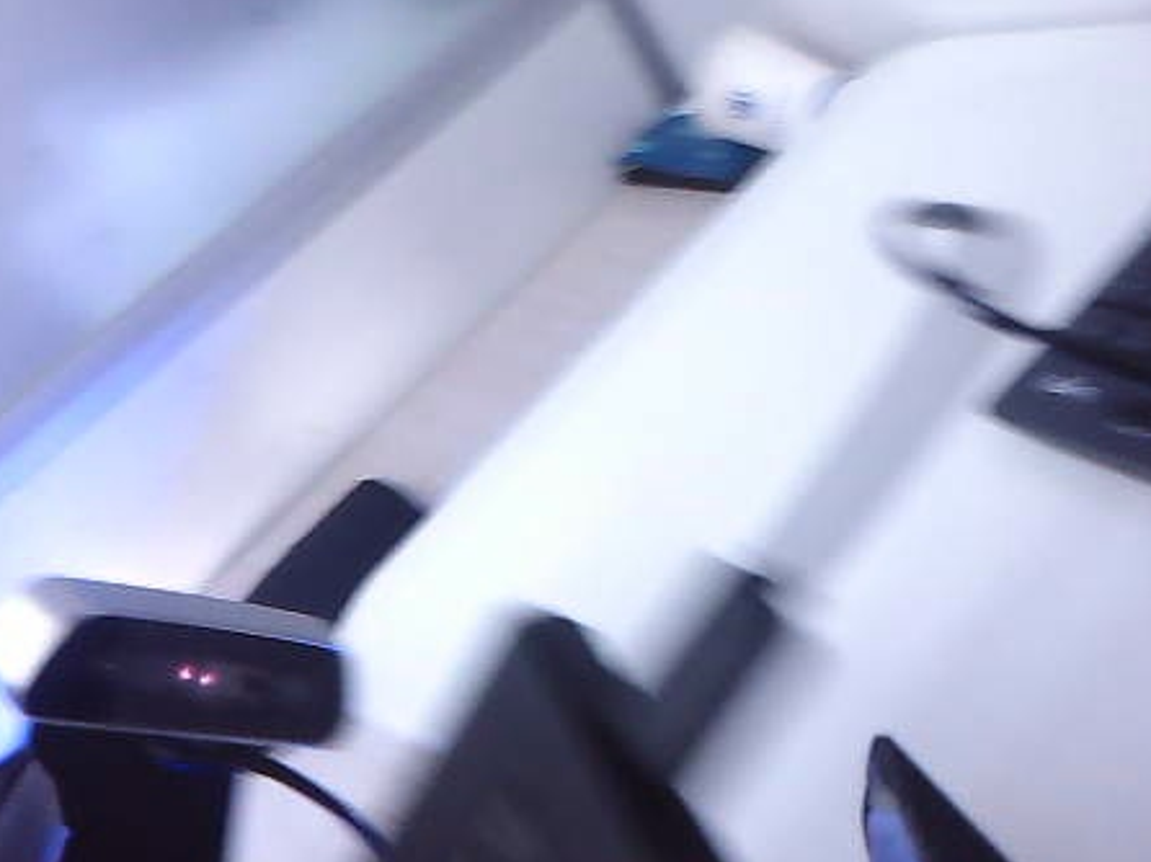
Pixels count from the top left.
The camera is 290 mm above the table.
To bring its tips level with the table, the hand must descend 224 mm.
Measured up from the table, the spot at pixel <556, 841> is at 173 mm.
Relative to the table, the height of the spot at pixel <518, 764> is 175 mm.
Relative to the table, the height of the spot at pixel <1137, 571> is 0 mm.
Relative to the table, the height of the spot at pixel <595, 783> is 179 mm.
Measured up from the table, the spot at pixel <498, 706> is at 176 mm.
